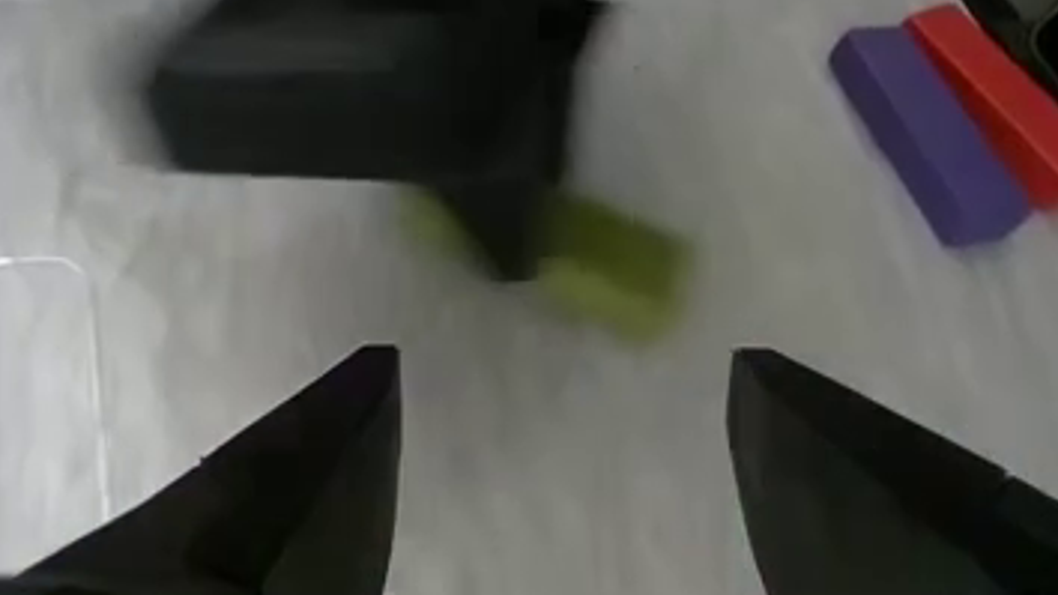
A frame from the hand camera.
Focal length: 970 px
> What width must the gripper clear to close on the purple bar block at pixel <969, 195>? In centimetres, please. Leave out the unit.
2.6
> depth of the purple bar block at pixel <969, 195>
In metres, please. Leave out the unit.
0.274
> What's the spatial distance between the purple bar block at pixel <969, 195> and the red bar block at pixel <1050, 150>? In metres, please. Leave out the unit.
0.040
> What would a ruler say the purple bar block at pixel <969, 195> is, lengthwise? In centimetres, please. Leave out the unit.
7.7
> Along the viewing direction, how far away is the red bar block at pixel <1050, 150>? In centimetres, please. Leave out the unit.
29.0
